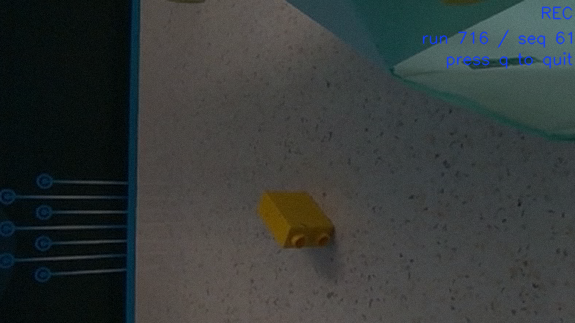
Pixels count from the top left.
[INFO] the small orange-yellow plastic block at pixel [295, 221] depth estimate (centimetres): 33.3
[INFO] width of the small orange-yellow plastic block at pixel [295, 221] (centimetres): 4.0
